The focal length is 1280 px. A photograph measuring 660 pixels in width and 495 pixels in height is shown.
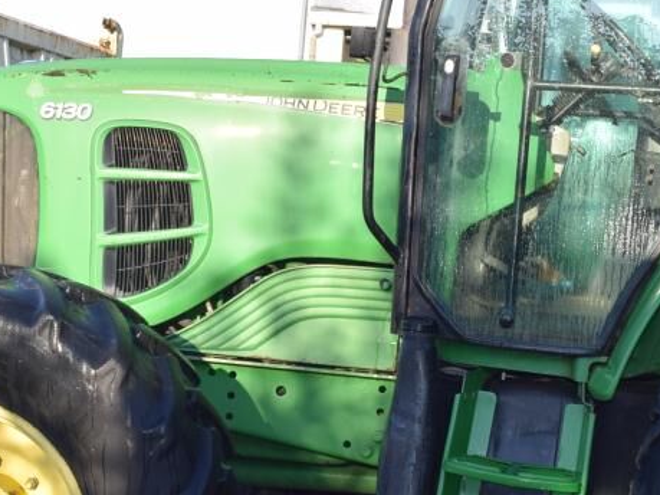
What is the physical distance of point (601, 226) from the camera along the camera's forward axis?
284 cm

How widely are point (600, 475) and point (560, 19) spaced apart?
3.40 ft

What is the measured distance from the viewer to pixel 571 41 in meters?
2.84

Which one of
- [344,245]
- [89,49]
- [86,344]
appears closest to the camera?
[86,344]

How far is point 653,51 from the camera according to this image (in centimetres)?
278

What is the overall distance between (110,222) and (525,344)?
1.21 meters

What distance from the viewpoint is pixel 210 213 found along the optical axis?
340cm

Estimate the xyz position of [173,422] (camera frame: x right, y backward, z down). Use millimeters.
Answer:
(-312, -2721, 356)

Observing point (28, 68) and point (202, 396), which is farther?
point (28, 68)

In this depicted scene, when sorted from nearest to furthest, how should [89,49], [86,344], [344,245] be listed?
[86,344], [344,245], [89,49]

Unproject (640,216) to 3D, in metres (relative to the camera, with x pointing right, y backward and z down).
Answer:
(0.69, -2.81, -0.07)

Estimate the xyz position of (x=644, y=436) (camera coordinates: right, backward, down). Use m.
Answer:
(0.65, -2.61, 0.39)

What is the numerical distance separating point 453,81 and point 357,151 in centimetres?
47

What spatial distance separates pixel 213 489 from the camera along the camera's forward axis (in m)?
2.76

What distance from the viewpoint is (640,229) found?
281 cm

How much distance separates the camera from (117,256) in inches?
138

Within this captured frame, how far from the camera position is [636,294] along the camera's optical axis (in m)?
2.76

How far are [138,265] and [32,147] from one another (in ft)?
1.43

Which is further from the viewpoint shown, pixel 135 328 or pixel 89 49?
pixel 89 49

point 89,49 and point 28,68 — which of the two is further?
point 89,49

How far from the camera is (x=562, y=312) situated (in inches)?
113

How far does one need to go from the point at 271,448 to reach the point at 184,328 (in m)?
0.38

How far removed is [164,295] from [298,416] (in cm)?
48
